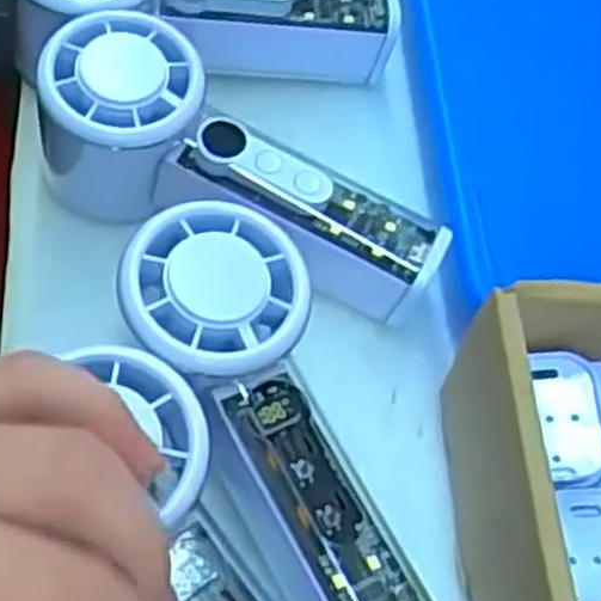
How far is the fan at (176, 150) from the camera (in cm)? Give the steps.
Opposite edges: (45, 46), (403, 313)
Physical size ≈ 15.8 cm
Apparent size = √((403 − 45)² + (313 − 46)²) = 447 px
Focal length ≈ 930 px
Depth = focal length × physical size / apparent size = 930 × 15.8 / 447 = 32.9 cm
